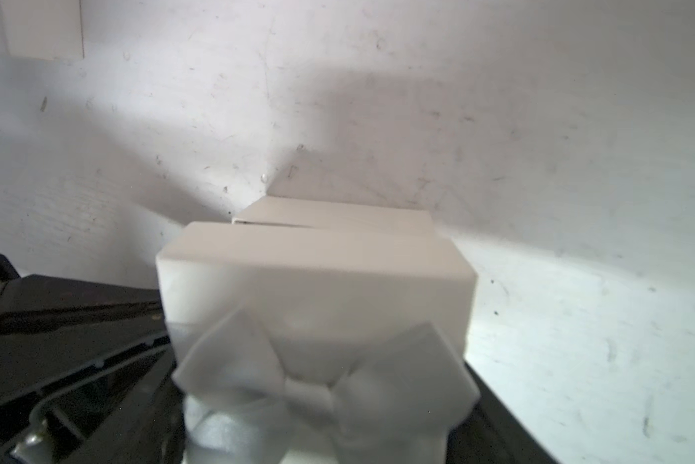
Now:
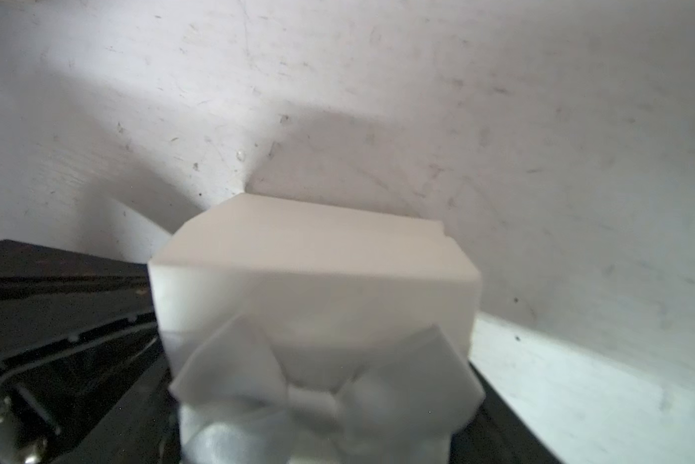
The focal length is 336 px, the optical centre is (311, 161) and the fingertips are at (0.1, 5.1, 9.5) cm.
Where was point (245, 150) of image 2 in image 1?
[268, 173]
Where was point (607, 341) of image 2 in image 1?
[564, 309]
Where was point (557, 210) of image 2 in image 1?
[518, 208]
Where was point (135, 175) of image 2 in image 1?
[171, 199]
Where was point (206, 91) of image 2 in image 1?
[233, 127]
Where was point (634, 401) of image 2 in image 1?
[588, 356]
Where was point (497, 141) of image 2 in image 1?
[468, 157]
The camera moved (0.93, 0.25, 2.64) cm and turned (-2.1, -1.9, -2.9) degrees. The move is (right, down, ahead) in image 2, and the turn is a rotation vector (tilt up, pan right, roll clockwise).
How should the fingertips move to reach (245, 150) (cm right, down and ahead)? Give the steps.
Match in image 1: (268, 173)
Lens distortion: small
With the camera's turn undone = (268, 173) rotated by (2.1, 1.9, 2.9) degrees = (279, 159)
Parallax in x = 279 - 245 = 34 px
Pixels from centre = 279 - 311 = -32 px
Depth = (focal length * move right - pixels from centre * move ahead) / parallax = (336 * 0.93 - (-32) * 2.64) / 34 = (312.48 - (-84.48)) / 34 = 396.96 / 34 = 11.7 cm
Right of the camera = (x - centre x) * depth / focal length = (245 - 311) * 11.7 / 336 = -2.3 cm
Down from the camera = (y - centre y) * depth / focal length = (150 - 161) * 11.7 / 336 = -0.4 cm
From the fingertips = (right, down, depth) - fingertips = (-2.3, -0.4, 11.7) - (0.1, 5.1, 9.5) = (-2.4, -5.5, 2.2) cm
Between the fingers? no
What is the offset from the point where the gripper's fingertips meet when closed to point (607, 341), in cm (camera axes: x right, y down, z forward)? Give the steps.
Match in image 1: (564, 309)
Lens distortion: small
With the camera's turn undone = (564, 309) rotated by (2.1, 1.9, 2.9) degrees = (570, 311)
Parallax in x = 570 - 607 = -37 px
Pixels from centre = 570 - 311 = 259 px
Depth = (focal length * move right - pixels from centre * move ahead) / parallax = (336 * 0.93 - 259 * 2.64) / (-37) = (312.48 - 683.76) / (-37) = -371.28 / (-37) = 10.0 cm
Right of the camera ≈ 8.8 cm
Down from the camera ≈ 5.0 cm
From the fingertips = (right, down, depth) - fingertips = (8.8, 5.0, 10.0) - (0.1, 5.1, 9.5) = (8.7, -0.1, 0.5) cm
Between the fingers? no
